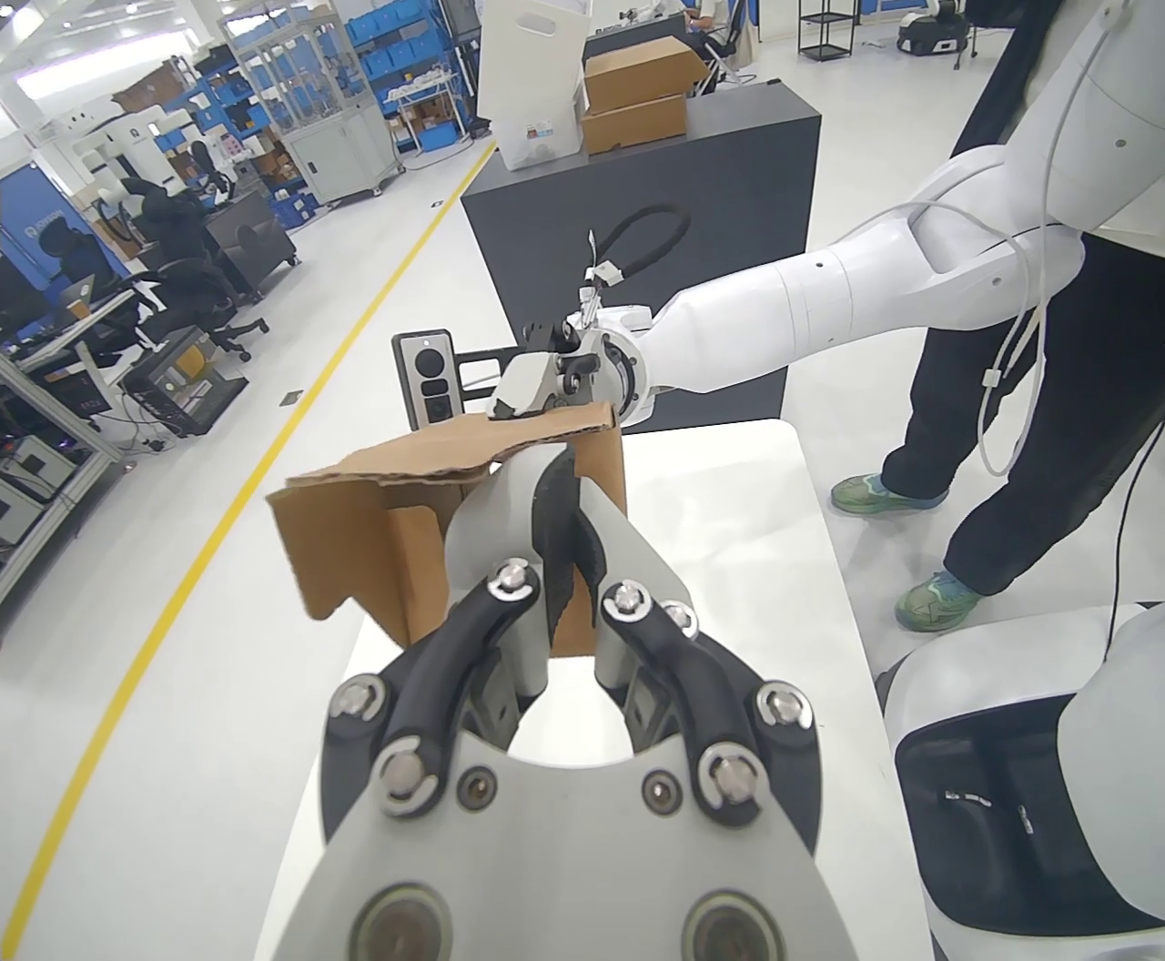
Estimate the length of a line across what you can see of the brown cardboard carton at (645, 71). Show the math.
Real span ~ 21.9 cm
Edges: (585, 86), (700, 59)
Span in pixels = sqrt((700 - 585)**2 + (86 - 59)**2) = 118 px
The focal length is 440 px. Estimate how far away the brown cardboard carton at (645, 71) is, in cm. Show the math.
Depth = focal length * real span / span in pixels = 440 * 21.9 / 118 = 81.7 cm
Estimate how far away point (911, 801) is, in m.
0.642
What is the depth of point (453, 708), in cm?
7.8
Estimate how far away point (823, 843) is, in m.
0.338
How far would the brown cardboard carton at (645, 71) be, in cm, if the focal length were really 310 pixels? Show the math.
Depth = focal length * real span / span in pixels = 310 * 21.9 / 118 = 57.5 cm
